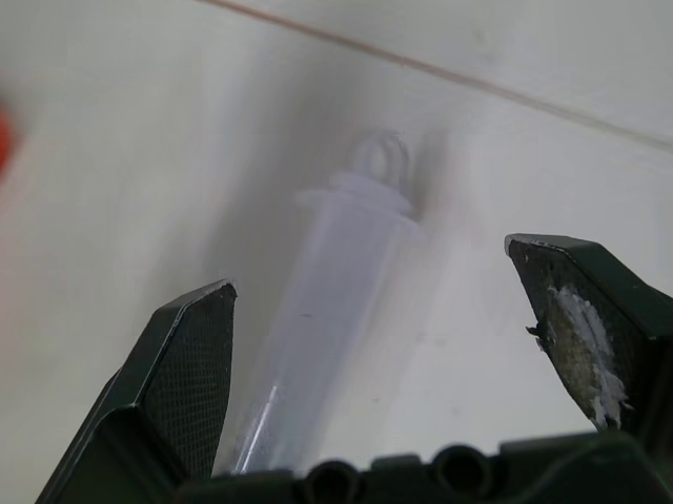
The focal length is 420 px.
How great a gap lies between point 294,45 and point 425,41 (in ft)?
0.185

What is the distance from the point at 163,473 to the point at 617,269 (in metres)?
0.079

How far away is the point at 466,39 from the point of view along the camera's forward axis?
0.588 feet

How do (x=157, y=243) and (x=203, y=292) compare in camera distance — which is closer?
(x=203, y=292)

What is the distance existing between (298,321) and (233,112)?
90 millimetres

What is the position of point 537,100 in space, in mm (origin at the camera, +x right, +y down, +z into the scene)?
(87, -64, 175)

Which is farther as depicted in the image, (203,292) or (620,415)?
(203,292)

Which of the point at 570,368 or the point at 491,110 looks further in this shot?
the point at 491,110

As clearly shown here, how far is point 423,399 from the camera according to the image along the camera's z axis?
5.79 inches

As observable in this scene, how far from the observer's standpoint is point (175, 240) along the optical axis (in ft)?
0.529

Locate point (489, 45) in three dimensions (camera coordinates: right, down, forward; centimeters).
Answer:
(6.8, -8.9, 17.9)

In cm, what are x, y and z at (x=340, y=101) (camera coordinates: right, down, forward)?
(0.4, -6.2, 17.2)

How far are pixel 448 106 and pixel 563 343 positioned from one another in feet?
0.404

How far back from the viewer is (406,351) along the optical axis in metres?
0.149

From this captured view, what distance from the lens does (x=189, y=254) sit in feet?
0.524

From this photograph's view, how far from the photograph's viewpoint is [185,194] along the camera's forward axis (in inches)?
6.48

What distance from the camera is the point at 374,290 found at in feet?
0.493

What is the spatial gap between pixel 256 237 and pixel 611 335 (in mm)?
120

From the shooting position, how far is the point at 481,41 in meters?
0.179

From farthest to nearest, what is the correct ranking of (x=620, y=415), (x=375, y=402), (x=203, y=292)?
(x=375, y=402)
(x=203, y=292)
(x=620, y=415)

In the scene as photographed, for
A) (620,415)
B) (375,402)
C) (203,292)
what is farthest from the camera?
(375,402)

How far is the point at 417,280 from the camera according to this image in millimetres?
152

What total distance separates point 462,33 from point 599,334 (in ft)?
0.517
